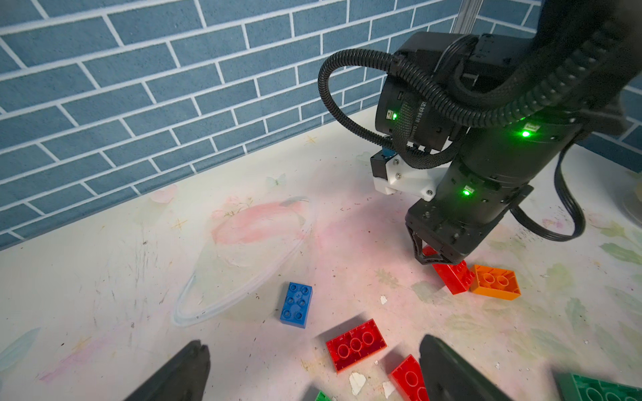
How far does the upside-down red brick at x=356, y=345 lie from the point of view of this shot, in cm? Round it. 26
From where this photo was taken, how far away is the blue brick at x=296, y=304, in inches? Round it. 12
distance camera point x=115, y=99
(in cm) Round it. 37
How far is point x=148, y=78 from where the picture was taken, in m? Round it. 0.37
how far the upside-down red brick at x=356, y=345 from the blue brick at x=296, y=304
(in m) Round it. 0.09
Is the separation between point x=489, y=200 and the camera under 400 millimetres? yes
